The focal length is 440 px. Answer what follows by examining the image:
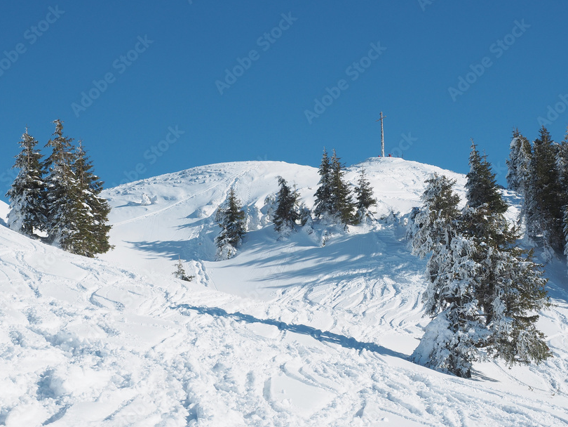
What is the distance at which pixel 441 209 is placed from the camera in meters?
15.8

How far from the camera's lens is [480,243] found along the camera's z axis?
14774mm

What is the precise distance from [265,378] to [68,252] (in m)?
19.4

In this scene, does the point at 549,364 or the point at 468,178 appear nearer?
the point at 549,364

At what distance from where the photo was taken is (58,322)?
1254cm

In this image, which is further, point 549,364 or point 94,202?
point 94,202

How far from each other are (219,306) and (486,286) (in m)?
10.9

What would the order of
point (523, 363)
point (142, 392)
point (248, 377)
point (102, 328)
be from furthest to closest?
1. point (523, 363)
2. point (102, 328)
3. point (248, 377)
4. point (142, 392)

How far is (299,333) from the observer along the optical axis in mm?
16577

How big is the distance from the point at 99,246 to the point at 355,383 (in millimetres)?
26018

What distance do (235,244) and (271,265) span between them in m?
7.47

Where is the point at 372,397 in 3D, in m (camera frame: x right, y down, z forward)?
(2.08, 4.30, 10.10)

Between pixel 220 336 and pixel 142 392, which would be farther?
pixel 220 336

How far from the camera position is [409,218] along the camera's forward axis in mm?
36456

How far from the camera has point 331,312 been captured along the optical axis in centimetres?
2332

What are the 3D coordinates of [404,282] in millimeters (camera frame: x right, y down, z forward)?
(8070, 4621, 28850)

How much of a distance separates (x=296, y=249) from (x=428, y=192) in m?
12.1

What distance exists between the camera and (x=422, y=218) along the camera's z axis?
52.5 feet

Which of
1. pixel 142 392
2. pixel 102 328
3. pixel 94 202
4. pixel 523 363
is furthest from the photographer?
pixel 94 202

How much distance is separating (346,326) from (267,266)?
52.6 ft

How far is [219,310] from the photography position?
18.5 m

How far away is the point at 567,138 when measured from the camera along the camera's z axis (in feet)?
113

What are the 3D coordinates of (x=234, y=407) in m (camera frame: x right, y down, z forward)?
(-0.97, 3.83, 8.57)
